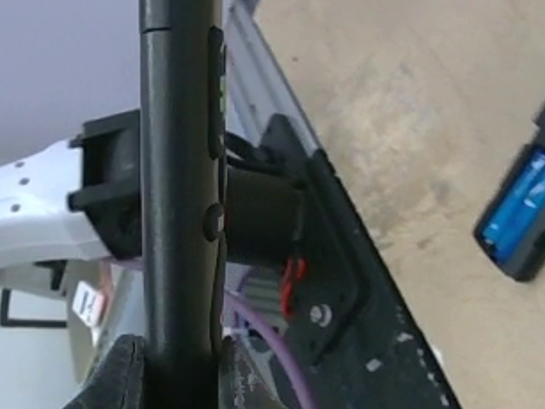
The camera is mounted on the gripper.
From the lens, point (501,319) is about 31.0cm away.
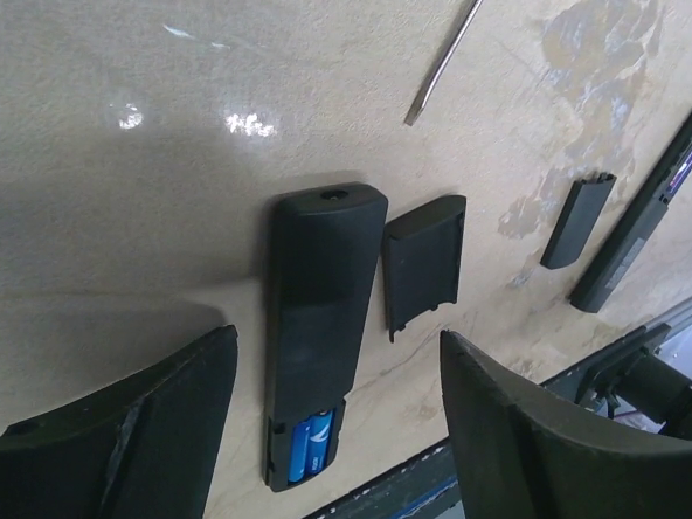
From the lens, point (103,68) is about 9.6cm away.
